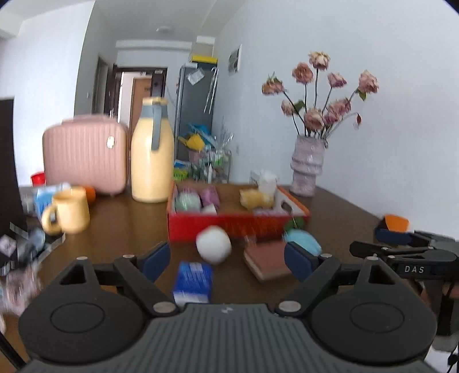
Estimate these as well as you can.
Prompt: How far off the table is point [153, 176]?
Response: 0.081 m

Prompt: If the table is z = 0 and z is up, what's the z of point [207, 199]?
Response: 0.037 m

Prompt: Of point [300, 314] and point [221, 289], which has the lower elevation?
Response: Point [221, 289]

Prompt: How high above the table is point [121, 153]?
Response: 0.143 m

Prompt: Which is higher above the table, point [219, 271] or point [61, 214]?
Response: Point [61, 214]

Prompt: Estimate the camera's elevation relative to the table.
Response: 0.259 m

